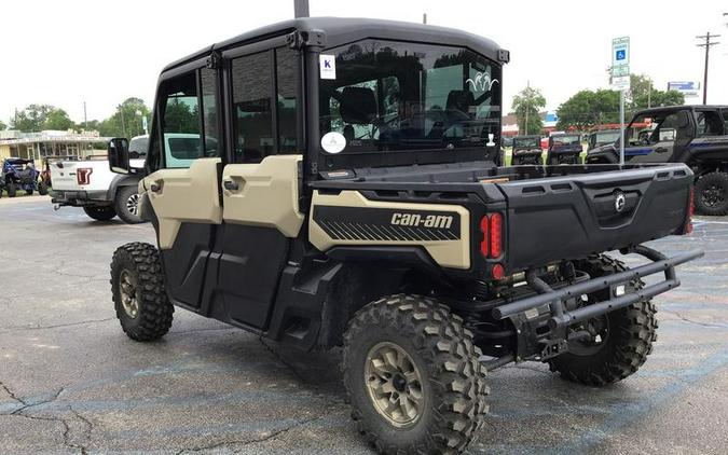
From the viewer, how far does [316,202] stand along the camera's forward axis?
11.5 feet

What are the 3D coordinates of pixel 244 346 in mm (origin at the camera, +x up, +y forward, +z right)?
(-992, 5285, -997)

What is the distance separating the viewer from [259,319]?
4.03m

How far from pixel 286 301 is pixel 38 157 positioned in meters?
70.1

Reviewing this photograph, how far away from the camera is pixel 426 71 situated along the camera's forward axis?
4.04m

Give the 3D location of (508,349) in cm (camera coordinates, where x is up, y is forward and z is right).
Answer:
(-65, 335, 76)

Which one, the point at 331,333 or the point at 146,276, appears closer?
the point at 331,333

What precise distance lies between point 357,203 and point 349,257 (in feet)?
1.02

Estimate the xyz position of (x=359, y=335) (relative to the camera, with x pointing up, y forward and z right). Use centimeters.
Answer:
(-56, 330, -2)

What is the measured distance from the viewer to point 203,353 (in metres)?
5.16

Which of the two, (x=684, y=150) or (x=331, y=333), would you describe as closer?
(x=331, y=333)

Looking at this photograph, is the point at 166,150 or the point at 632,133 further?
the point at 632,133

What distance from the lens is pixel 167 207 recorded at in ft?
15.8

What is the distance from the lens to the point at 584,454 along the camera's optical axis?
326 cm

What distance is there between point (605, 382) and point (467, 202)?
2.07m

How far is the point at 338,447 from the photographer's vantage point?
3.40 meters

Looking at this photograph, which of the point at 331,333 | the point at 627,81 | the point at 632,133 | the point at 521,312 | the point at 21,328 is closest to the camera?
the point at 521,312

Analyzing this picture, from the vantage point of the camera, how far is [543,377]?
14.4ft

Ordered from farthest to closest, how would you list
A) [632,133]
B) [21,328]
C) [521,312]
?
[632,133] > [21,328] > [521,312]

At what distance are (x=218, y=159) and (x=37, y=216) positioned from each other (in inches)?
633

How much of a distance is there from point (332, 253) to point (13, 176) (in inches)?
1103

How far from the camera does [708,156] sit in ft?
40.3

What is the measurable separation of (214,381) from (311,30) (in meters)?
2.52
